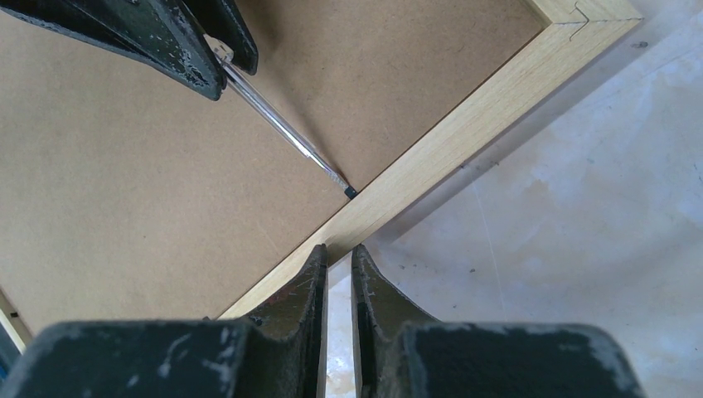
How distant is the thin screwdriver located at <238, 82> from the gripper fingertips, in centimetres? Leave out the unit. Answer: 7.7
